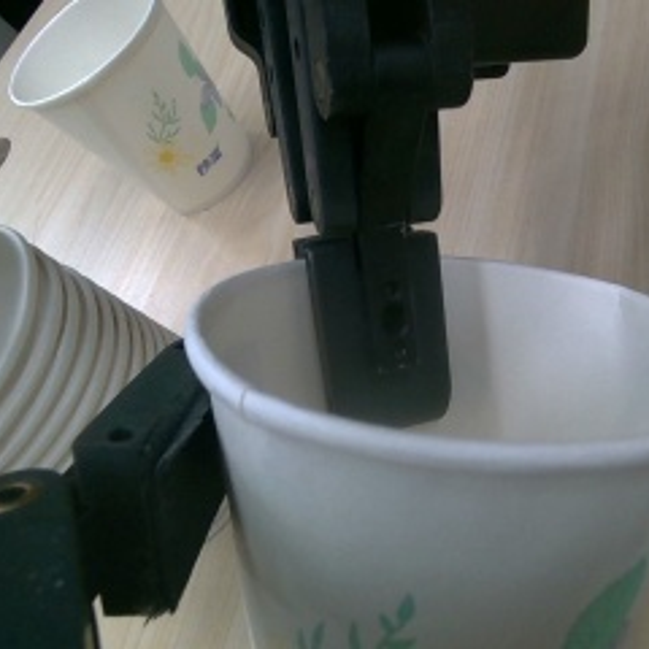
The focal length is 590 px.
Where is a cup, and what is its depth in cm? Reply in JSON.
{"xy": [112, 77], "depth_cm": 21.4}
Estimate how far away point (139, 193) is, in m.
0.31
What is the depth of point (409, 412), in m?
0.10
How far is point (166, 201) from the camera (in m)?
0.28
